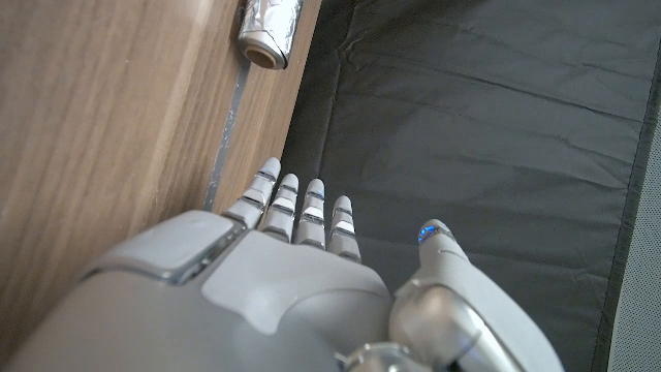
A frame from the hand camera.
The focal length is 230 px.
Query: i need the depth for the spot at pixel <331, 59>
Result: It's roughly 54.1 cm from the lens.
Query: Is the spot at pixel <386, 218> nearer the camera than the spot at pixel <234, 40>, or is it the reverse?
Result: The spot at pixel <234, 40> is closer.
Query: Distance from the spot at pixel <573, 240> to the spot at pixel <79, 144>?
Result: Estimated: 82.0 cm.
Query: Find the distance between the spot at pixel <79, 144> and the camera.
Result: The depth is 10.2 cm.
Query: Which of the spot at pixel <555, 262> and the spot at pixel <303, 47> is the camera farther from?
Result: It would be the spot at pixel <555, 262>.
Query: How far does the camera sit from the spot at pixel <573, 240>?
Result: Roughly 54.4 cm from the viewpoint.
